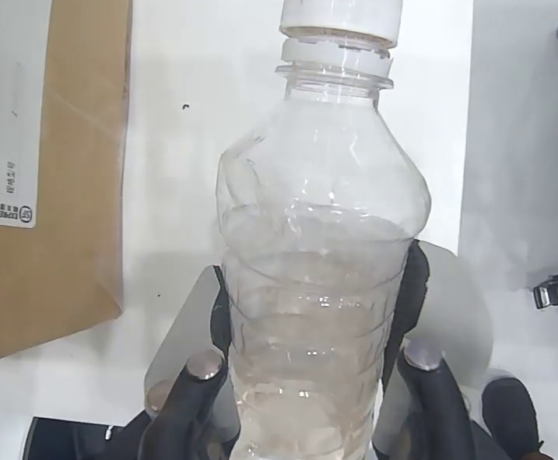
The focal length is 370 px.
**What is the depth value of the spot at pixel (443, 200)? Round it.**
22 cm.

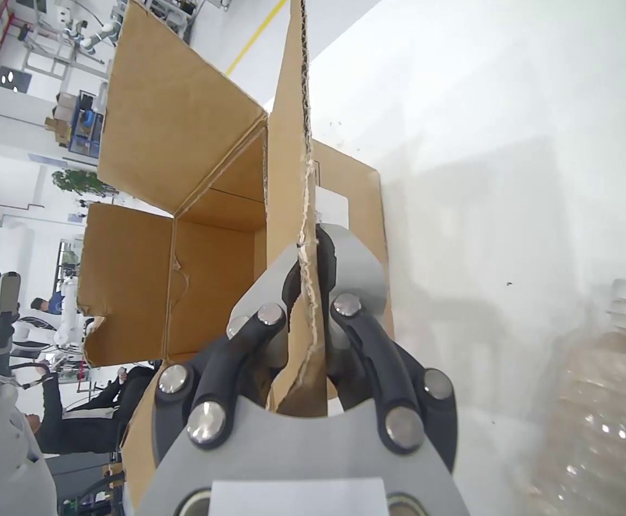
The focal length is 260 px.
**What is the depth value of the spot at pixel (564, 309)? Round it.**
18 cm.

